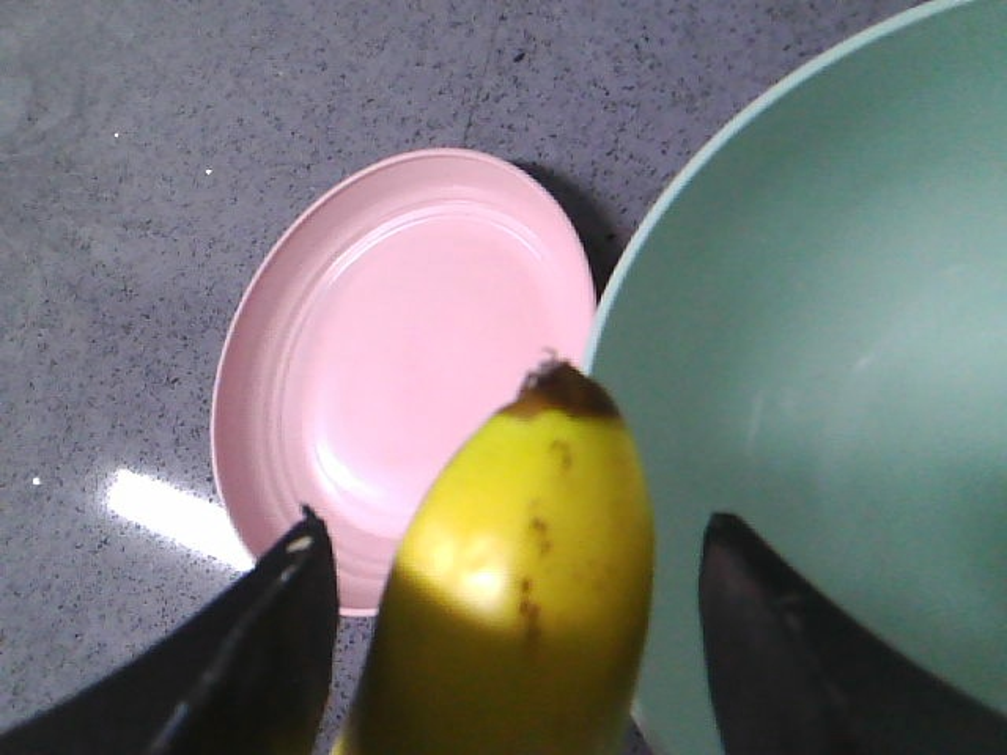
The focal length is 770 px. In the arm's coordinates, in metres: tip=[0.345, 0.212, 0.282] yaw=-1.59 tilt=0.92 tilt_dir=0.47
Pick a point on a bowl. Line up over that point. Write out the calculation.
Bowl: at (818, 362)
Going straight down, the gripper lands at: (514, 570)
Error right in the picture ~ 0.032 m
Error up in the picture ~ 0.073 m
Picture right, in the arm's axes = (cos(yaw), sin(yaw)) = (cos(-1.59), sin(-1.59)) = (-0.019, -1.000)
Picture up, in the arm's axes = (-sin(yaw), cos(yaw)) = (1.000, -0.019)
Move = error right * picture right + error up * picture up = 0.032 * (-0.019, -1.000) + 0.073 * (1.000, -0.019) = (0.072, -0.033) m
Target = tip + move = (0.345, 0.212) + (0.072, -0.033) = (0.417, 0.179) m
Length of the move = sqrt(0.072**2 + (-0.033)**2) = 0.079 m
Already lined up (within 0.02 m)? 0.079 >= 0.02, so no
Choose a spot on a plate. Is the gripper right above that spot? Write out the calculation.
Plate: at (395, 362)
Going straight down, the gripper lands at: (514, 570)
Error right in the picture ~ -0.140 m
Error up in the picture ~ 0.120 m
Picture right, in the arm's axes = (cos(yaw), sin(yaw)) = (cos(-1.59), sin(-1.59)) = (-0.019, -1.000)
Picture up, in the arm's axes = (-sin(yaw), cos(yaw)) = (1.000, -0.019)
Move = error right * picture right + error up * picture up = -0.140 * (-0.019, -1.000) + 0.120 * (1.000, -0.019) = (0.123, 0.138) m
Target = tip + move = (0.345, 0.212) + (0.123, 0.138) = (0.468, 0.350) m
Length of the move = sqrt(0.123**2 + 0.138**2) = 0.185 m
Lined up (within 0.02 m)? 0.185 >= 0.02, so no
